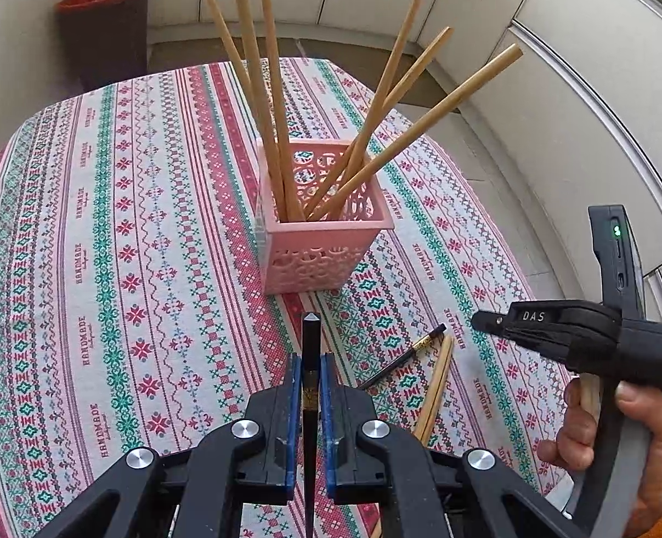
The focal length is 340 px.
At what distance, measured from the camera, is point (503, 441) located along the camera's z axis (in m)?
0.253

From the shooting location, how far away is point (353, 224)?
195 mm

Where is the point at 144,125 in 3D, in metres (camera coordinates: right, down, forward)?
(-0.210, -0.166, 0.319)

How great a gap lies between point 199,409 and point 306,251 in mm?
135

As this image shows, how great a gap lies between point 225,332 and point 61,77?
0.936 meters

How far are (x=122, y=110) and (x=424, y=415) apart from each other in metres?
0.458

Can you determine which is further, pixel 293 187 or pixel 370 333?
pixel 370 333

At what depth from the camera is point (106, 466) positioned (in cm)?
17.0

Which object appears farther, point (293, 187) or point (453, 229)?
point (453, 229)

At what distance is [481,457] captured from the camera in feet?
0.202

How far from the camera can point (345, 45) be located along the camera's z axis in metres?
1.059

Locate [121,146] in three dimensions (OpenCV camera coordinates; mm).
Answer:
(-226, -137, 301)

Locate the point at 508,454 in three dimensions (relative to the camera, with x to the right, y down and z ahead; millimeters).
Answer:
(167, 169, 247)

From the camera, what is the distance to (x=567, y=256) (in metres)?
0.689

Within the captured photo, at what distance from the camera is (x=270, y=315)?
0.857 ft

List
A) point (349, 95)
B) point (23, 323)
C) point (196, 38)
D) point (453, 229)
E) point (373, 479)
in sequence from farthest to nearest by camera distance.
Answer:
1. point (196, 38)
2. point (349, 95)
3. point (453, 229)
4. point (23, 323)
5. point (373, 479)

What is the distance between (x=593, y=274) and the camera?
2.021 ft

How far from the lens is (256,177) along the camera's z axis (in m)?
0.324

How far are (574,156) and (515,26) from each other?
1.352ft

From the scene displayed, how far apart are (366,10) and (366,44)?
0.159 meters

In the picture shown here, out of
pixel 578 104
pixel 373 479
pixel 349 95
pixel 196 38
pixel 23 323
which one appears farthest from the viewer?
pixel 196 38

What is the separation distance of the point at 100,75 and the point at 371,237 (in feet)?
2.997

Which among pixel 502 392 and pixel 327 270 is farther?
pixel 502 392
